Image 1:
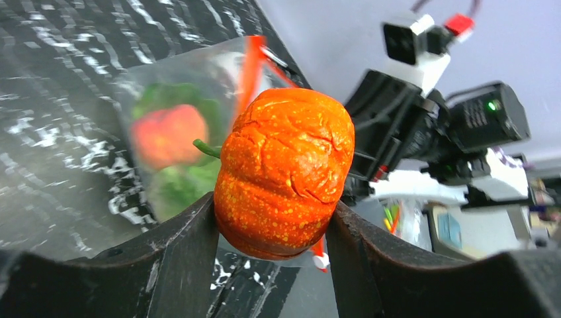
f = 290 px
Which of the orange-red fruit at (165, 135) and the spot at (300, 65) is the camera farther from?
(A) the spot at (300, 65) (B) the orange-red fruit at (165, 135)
A
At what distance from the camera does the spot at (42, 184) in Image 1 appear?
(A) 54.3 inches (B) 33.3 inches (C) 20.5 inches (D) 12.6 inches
D
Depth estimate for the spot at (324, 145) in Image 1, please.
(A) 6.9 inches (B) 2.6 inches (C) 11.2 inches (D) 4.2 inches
D
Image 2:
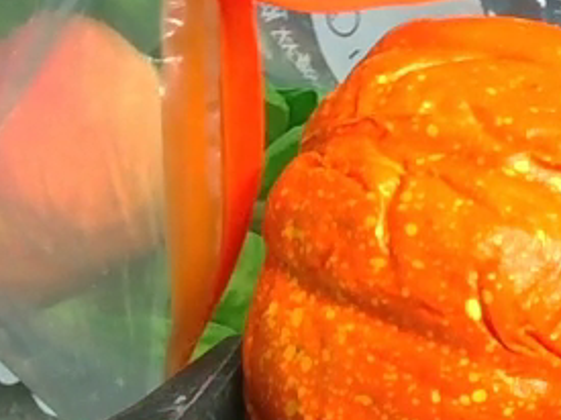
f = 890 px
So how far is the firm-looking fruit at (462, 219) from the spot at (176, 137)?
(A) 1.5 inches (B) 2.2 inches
B
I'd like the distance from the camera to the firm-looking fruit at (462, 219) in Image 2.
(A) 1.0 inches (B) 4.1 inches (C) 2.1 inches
B
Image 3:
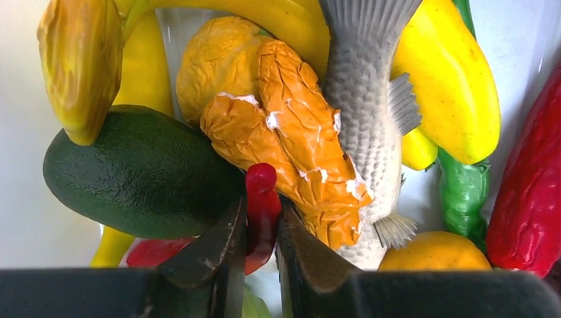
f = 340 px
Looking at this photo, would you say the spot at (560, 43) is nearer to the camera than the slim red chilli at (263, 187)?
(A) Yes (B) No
B
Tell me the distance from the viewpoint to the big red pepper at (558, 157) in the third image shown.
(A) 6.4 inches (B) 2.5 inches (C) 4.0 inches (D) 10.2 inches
A
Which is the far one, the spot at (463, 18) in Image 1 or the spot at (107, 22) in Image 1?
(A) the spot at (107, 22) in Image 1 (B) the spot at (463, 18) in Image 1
A
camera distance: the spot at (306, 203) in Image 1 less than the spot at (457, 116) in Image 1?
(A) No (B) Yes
B
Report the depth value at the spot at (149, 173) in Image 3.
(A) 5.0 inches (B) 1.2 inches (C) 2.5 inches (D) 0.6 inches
A
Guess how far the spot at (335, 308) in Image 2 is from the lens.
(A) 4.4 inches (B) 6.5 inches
A
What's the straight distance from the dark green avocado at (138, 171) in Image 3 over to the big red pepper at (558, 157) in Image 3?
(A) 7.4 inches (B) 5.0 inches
A
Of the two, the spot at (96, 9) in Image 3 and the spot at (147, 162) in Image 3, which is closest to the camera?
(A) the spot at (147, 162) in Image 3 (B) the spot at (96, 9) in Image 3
B
